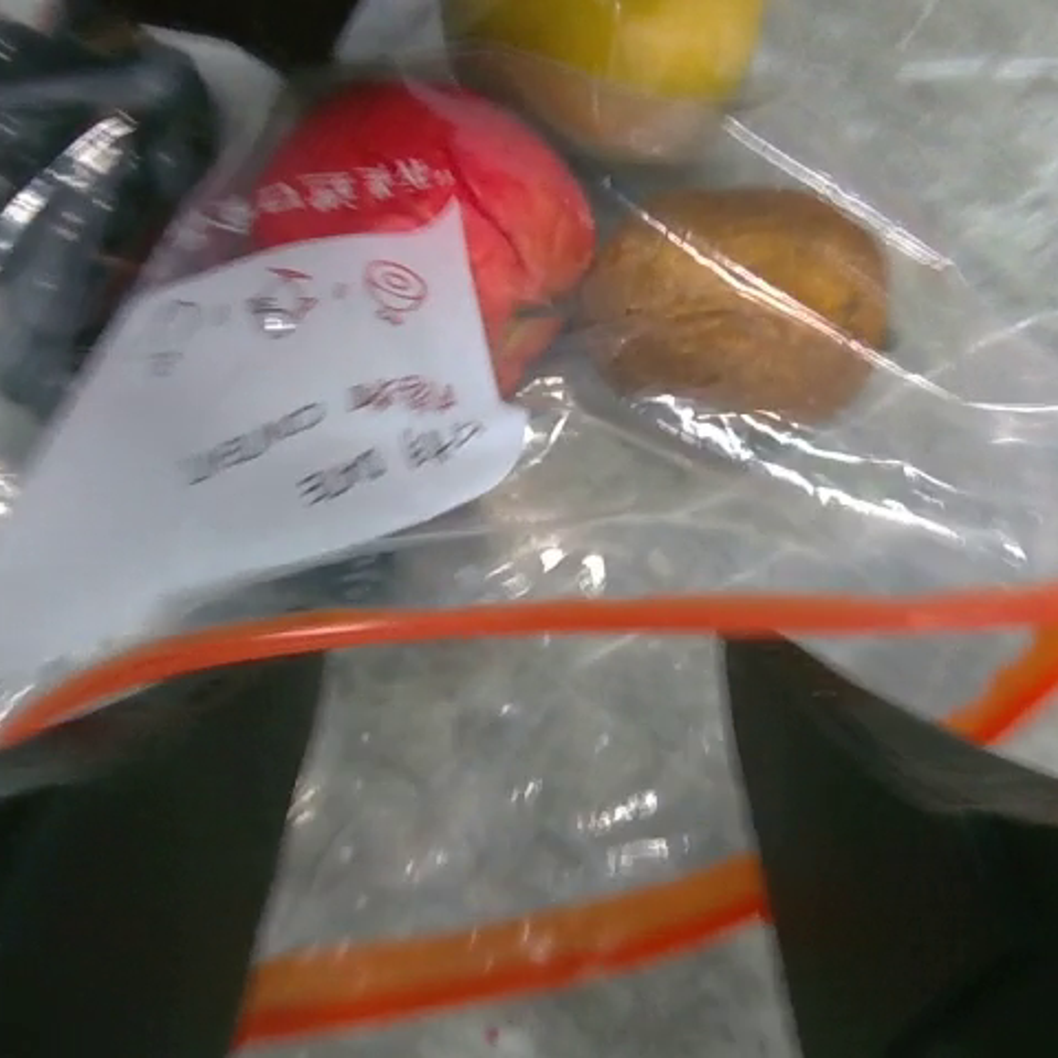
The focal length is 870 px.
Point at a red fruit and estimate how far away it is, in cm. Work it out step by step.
Location: (384, 153)
Edges: (298, 127), (567, 290)
Apparent span = √((567 − 298)² + (290 − 127)²) = 315 px
Actual span ≈ 6.0 cm
Depth = focal length × actual span / apparent span = 870 × 6.0 / 315 = 16.6 cm
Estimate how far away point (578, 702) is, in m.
0.205
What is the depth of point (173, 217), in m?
0.186
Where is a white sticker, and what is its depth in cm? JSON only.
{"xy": [292, 406], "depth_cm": 13.6}
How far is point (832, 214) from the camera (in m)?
0.183
